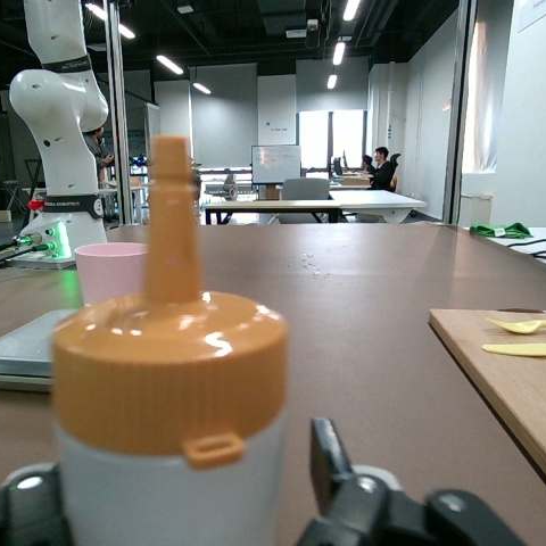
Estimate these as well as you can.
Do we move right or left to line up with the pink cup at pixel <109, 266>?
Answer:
Left.
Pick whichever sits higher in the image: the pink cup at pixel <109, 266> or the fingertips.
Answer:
The pink cup at pixel <109, 266>.
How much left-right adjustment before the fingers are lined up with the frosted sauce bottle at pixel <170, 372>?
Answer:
0.2 centimetres to the left.
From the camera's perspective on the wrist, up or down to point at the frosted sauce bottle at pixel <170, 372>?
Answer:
Up.
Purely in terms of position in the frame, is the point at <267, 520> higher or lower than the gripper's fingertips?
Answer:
Lower.
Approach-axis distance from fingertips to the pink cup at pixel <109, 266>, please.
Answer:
24.3 centimetres.
